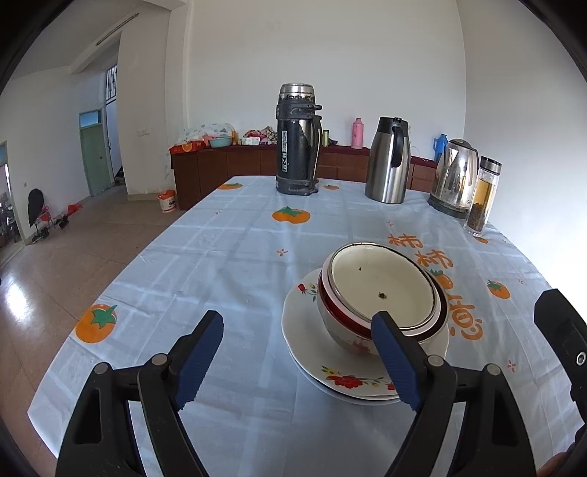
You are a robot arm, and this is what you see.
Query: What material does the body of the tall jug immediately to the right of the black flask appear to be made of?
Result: It appears to be made of metal, possibly stainless steel.
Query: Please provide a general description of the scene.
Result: The photo shows a table with a pale cloth in a white-walled room, with bowls and plates stacked near its centre and several tall drink vessels standing toward the back. A dark brown cabinet with assorted items on top stands behind the table, and a tiled floor leads to a doorway on the left. Black gripper fingers are visible along the lower edge.
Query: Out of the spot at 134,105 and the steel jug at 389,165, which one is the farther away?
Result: That's the spot at 134,105.
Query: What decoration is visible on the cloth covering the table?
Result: The cloth is decorated with orange fruit-like motifs with green leaves, along with orange written characters.
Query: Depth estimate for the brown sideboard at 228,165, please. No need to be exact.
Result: Approximately 231 centimetres.
